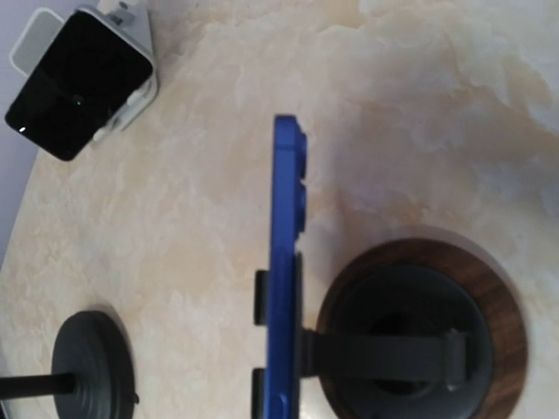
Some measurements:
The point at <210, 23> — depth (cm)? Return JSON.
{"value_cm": 30.5}
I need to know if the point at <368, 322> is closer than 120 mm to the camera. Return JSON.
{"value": false}
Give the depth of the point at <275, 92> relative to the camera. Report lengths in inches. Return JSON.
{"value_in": 10.0}
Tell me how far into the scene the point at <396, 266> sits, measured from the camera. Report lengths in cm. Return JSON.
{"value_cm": 17.8}
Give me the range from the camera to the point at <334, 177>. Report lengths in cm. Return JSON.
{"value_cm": 21.9}
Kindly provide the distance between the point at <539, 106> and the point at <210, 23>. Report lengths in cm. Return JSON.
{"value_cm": 22.9}
